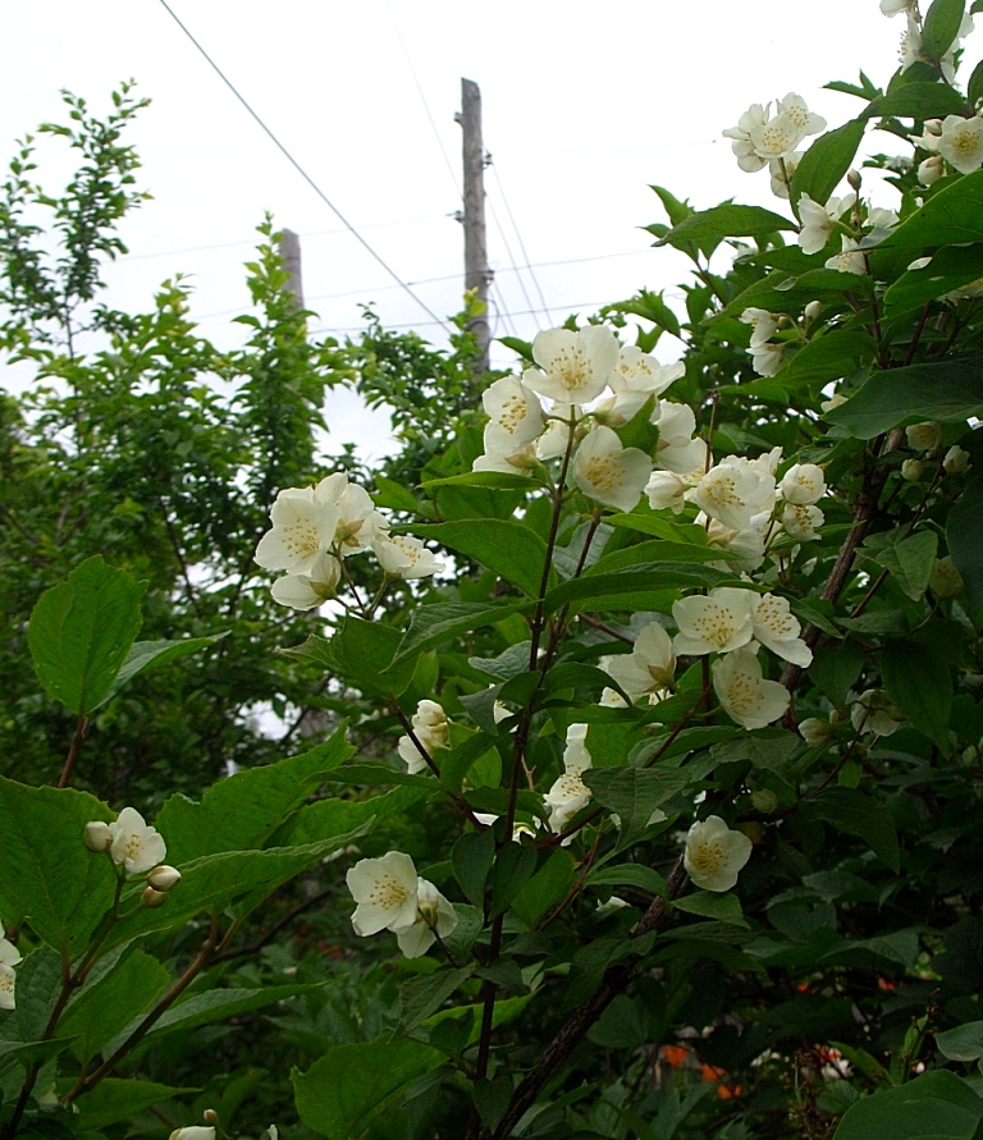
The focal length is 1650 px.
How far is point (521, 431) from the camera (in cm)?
64.6
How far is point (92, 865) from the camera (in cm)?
61.7
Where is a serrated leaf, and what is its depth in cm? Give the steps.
Position in the image: (85, 633)
Opposite edges: (62, 701), (106, 566)
Size in the image = √((106 − 62)² + (701 − 566)²) = 142 px
Actual size ≈ 6.0 cm
Distance = focal length × actual size / size in the image = 1650 × 6.0 / 142 = 69.7 cm
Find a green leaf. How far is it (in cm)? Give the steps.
Position in the image: (246, 804)
Opposite edges: (169, 845), (353, 750)
Size in the image = √((353 − 169)² + (845 − 750)²) = 207 px
Actual size ≈ 8.5 cm
Distance = focal length × actual size / size in the image = 1650 × 8.5 / 207 = 67.8 cm
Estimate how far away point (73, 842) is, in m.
0.611
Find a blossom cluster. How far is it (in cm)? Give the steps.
Position in the image: (589, 417)
Opposite edges: (484, 397), (704, 445)
Size in the image = √((704 − 484)² + (445 − 397)²) = 225 px
Actual size ≈ 8.8 cm
Distance = focal length × actual size / size in the image = 1650 × 8.8 / 225 = 64.5 cm
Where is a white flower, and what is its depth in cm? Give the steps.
Position in the image: (570, 781)
Opposite edges: (565, 845), (583, 724)
Size in the image = √((583 − 565)² + (845 − 724)²) = 122 px
Actual size ≈ 5.5 cm
Distance = focal length × actual size / size in the image = 1650 × 5.5 / 122 = 74.4 cm
